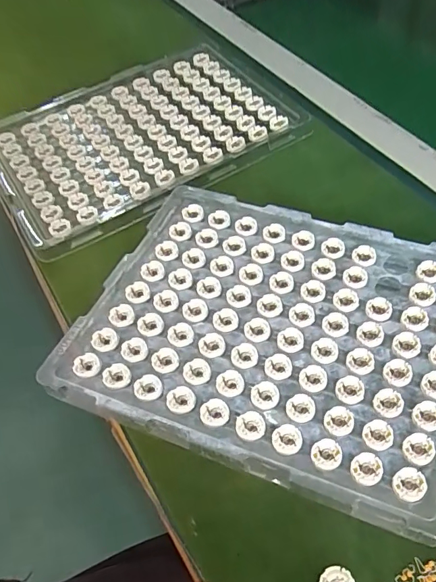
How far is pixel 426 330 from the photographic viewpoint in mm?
350

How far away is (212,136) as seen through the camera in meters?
0.585

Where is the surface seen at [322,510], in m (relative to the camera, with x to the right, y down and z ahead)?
(0.075, 0.158, 0.287)

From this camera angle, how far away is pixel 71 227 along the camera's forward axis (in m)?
0.512

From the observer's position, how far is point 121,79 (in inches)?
26.69

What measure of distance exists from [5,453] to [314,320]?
139.2 cm

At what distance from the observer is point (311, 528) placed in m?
0.280

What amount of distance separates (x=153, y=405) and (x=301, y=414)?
12.2 cm

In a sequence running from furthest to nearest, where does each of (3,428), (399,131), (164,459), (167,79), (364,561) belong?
(3,428), (167,79), (399,131), (164,459), (364,561)

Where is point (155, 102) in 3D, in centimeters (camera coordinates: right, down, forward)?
(-7.3, -23.6, 63.7)

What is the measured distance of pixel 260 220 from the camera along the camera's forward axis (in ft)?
1.519

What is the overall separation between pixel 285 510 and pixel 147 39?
0.954 m

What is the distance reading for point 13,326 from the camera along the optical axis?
5.036 feet

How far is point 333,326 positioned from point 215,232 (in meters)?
0.164

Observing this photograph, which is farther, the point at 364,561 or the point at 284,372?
the point at 284,372

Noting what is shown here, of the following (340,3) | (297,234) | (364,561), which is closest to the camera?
(364,561)

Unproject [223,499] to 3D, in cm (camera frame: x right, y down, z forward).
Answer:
(0.5, 15.4, 30.7)

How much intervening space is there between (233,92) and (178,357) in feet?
1.301

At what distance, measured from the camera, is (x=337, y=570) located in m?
0.259

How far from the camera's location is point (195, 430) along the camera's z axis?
0.333m

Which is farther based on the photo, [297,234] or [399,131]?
[399,131]

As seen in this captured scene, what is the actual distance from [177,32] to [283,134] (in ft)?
1.588

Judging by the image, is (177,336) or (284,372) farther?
(177,336)
